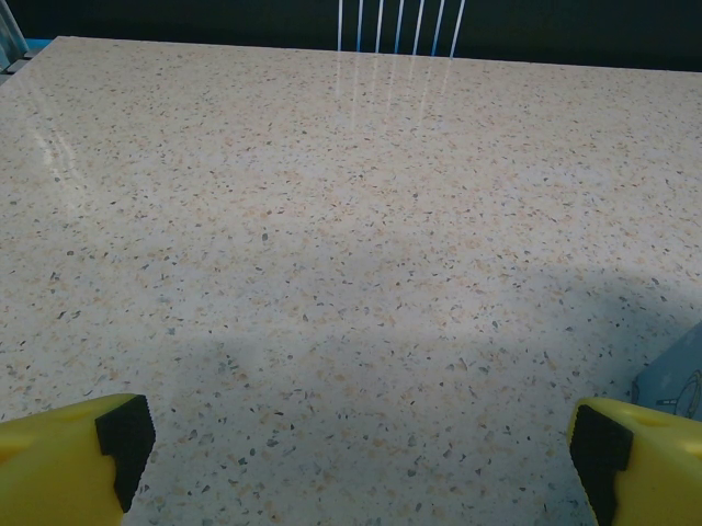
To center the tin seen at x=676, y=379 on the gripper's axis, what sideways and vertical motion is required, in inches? Right: 4.8 in, then down: 1.6 in
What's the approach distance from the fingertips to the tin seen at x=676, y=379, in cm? Approx. 5.8 cm
